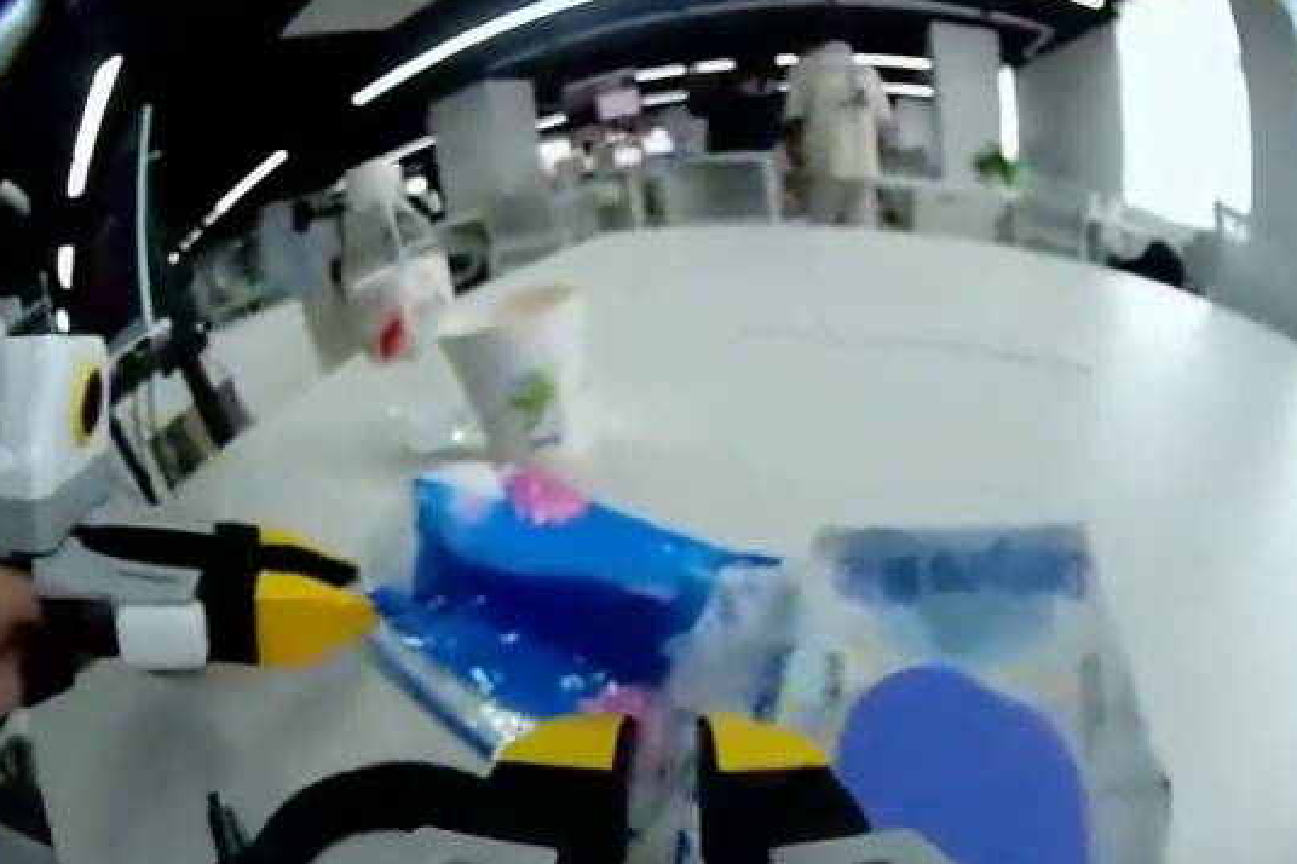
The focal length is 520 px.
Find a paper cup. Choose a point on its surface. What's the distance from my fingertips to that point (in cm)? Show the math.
Where the fingertips would meet: at (699, 700), depth ≈ 12.8 cm
Paper cup: at (516, 347), depth ≈ 21.3 cm
Ahead = object depth − fingertip depth = 21.3 − 12.8 = 8.5 cm
Right of the fingertips ≈ -7.3 cm
Down from the fingertips ≈ -11.8 cm
Straight-line distance = √(ahead² + right² + down²) = √(8.5² + (-7.3)² + (-11.8)²) = 16.3 cm
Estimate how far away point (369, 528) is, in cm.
23.6
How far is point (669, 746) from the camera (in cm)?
12.5
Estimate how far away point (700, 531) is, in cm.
20.4
